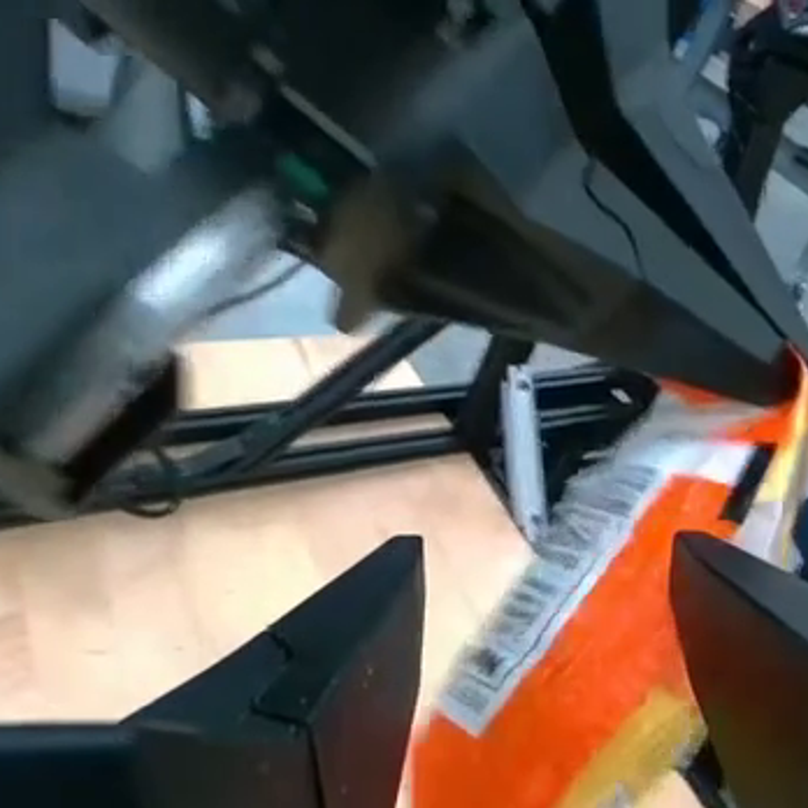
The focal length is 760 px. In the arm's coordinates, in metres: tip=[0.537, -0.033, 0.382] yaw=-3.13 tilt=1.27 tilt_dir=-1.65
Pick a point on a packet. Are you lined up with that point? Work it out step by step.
Packet: pixel (618, 616)
Going straight down, the gripper lands at: (506, 624)
Offset right in the image: about 0.015 m
Offset up in the image: about -0.002 m
Image right, in the arm's axes = (cos(yaw), sin(yaw)) = (cos(-3.13), sin(-3.13)) = (-1.000, -0.012)
Image up, in the arm's axes = (-sin(yaw), cos(yaw)) = (0.012, -1.000)
Move = offset right * image right + offset up * image up = 0.015 * (-1.000, -0.012) + (-0.002) * (0.012, -1.000) = (-0.015, 0.002) m
Target = tip + move = (0.537, -0.033) + (-0.015, 0.002) = (0.522, -0.031) m
Length of the move = sqrt((-0.015)^2 + 0.002^2) = 0.015 m
Lined up (within 0.02 m)? 0.015 < 0.02, so yes
